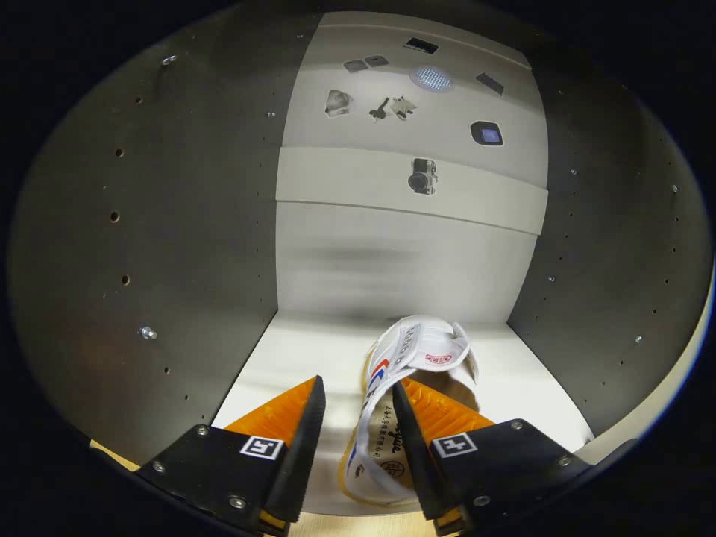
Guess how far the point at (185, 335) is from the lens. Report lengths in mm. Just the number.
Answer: 117
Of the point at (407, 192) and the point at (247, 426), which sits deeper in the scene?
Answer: point at (407, 192)
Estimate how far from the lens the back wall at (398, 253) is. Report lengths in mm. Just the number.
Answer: 276
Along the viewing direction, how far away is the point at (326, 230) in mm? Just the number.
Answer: 267
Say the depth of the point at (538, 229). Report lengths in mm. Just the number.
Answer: 254
